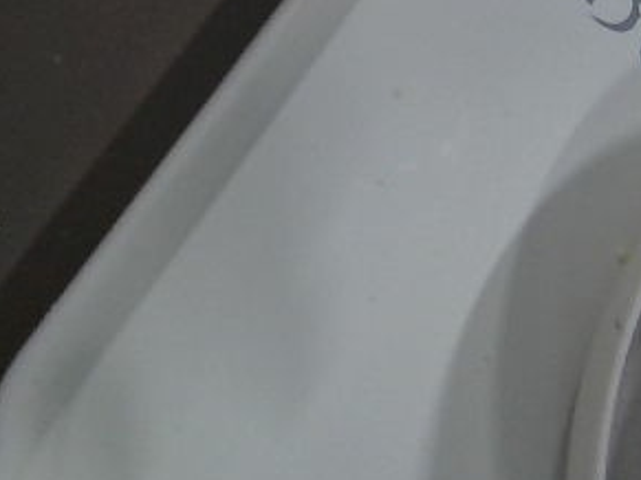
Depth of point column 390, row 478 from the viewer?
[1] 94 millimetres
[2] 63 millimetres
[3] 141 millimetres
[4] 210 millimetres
4
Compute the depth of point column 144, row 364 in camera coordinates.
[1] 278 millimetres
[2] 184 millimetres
2
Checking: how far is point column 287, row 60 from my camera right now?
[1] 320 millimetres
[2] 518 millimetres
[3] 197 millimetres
3
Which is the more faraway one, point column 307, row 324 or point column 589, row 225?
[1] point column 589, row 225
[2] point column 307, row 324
1
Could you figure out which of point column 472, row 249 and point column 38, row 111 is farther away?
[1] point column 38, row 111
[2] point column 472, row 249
2
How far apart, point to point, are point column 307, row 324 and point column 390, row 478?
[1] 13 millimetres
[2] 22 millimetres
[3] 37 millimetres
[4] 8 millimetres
3
